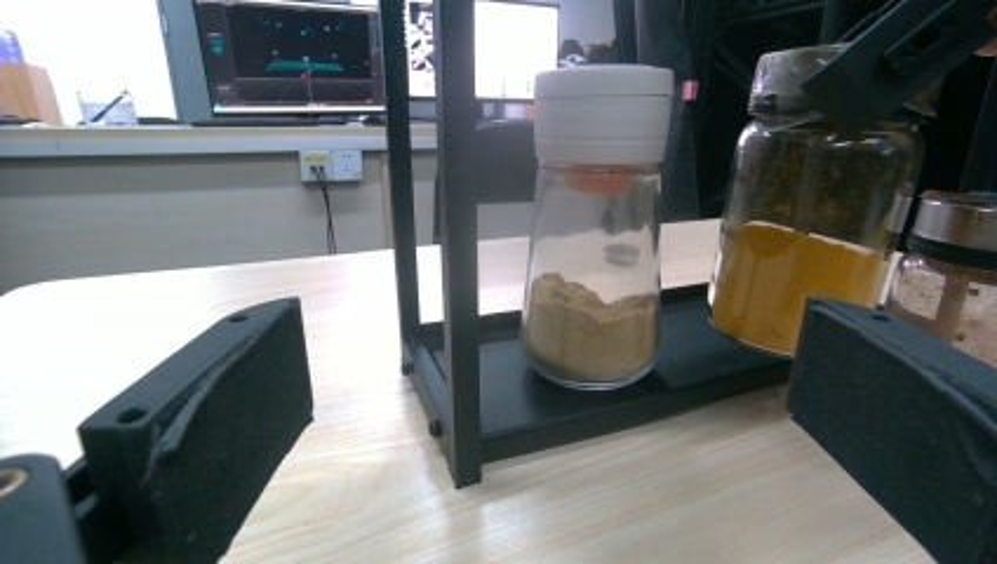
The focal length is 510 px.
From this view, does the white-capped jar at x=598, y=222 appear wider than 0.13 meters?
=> no
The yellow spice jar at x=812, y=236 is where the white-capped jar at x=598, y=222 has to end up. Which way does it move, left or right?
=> right
